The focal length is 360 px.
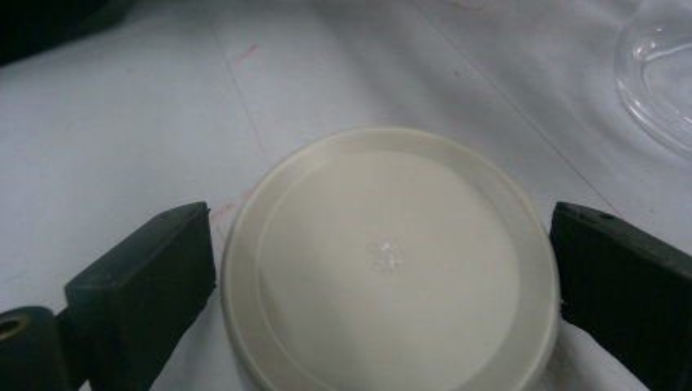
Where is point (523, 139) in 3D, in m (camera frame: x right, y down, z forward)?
(0.063, -0.020, 0.125)

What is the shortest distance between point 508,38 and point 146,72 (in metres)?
0.158

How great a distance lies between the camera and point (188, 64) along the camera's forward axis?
0.154m

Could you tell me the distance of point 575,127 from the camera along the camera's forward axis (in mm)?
126

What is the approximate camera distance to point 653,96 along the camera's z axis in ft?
0.431

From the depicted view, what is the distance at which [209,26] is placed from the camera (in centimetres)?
16.6

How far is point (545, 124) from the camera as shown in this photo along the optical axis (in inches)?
5.03

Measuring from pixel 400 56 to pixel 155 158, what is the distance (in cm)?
10.5

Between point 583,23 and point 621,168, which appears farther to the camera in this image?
point 583,23

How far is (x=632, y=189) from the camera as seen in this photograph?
11.3 cm

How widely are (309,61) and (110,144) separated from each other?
0.085 metres

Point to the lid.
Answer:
(392,269)

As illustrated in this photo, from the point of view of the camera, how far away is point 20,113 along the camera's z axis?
5.68 inches

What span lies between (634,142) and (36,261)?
202 mm

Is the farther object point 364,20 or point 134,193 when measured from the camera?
point 364,20

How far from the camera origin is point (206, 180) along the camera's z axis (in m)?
0.123

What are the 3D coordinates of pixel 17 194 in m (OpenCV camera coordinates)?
(-0.116, 0.000, 0.125)
